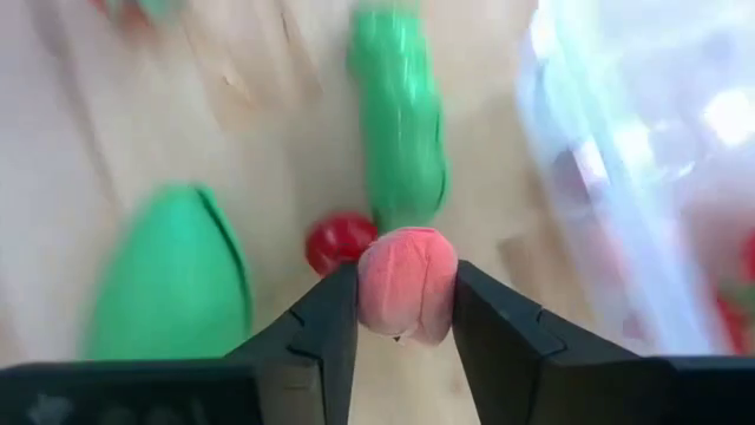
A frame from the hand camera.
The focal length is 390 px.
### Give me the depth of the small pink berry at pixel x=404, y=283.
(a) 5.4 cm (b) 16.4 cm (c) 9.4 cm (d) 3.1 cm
c

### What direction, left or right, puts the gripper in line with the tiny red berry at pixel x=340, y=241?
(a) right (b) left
b

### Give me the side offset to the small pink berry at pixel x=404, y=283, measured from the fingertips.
0.4 cm to the left

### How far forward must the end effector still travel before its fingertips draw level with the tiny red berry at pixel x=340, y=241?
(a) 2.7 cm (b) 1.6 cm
a

